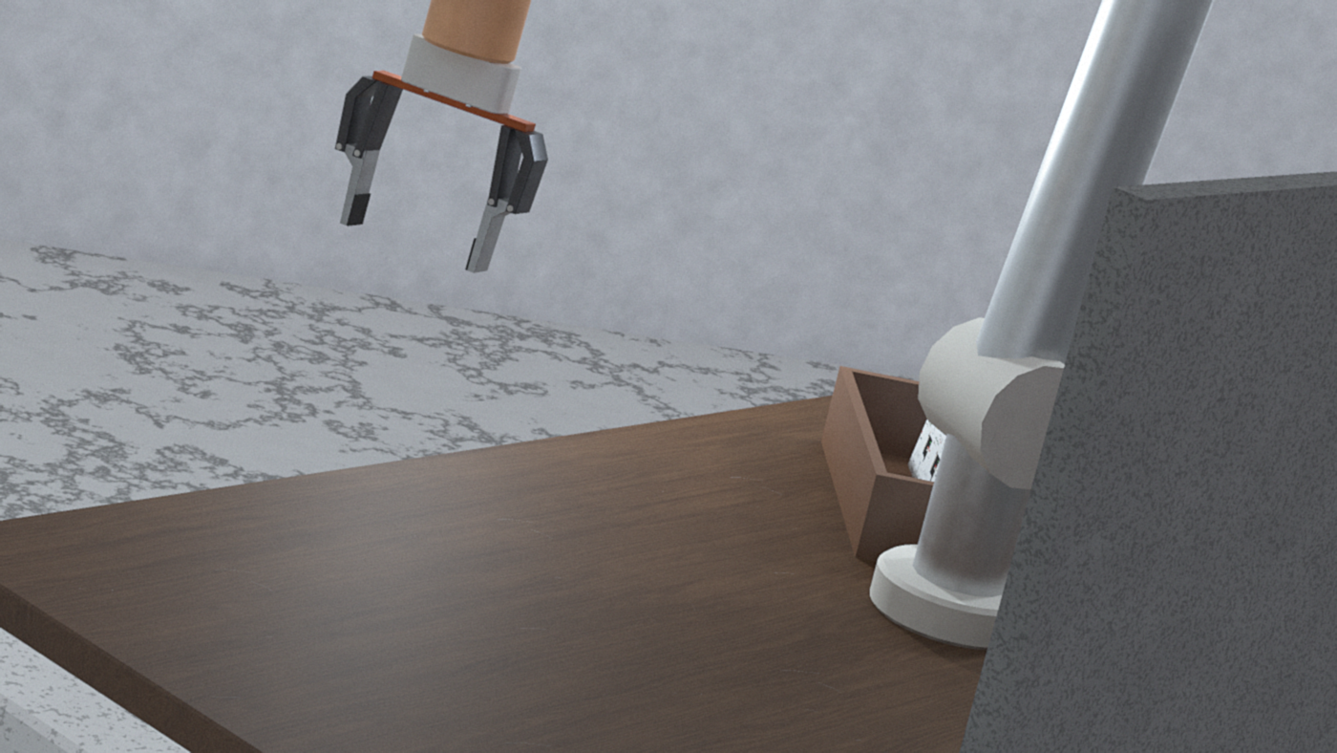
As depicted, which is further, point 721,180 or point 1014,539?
point 721,180

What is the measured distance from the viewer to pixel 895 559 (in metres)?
2.380

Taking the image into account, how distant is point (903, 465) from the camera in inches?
107.45

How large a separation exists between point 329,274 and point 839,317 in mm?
1053

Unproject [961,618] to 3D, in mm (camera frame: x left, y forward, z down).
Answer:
(-229, 2314, 189)

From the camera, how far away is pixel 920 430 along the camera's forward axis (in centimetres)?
274.6

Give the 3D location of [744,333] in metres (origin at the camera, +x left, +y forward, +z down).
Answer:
(-0.155, 6.054, -0.087)

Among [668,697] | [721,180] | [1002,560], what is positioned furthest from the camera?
[721,180]

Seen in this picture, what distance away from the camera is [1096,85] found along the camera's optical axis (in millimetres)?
2241

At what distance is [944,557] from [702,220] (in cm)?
364.7

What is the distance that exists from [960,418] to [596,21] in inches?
140.34

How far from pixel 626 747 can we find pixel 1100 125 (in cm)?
61.3

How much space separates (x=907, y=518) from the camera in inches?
96.91

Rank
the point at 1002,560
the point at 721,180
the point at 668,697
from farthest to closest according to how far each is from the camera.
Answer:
the point at 721,180 → the point at 1002,560 → the point at 668,697

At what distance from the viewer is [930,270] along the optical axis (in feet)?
19.994

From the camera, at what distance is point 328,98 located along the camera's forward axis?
5710mm

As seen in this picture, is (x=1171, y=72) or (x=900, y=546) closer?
(x=1171, y=72)

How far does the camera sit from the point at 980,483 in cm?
231.2

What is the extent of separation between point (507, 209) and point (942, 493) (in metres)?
0.477

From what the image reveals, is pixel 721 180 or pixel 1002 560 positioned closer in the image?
pixel 1002 560

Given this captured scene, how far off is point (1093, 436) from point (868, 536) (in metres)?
1.012

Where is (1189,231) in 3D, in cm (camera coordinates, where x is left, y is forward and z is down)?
(-25.6, 145.8, -7.1)

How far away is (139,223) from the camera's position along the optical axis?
571.4cm
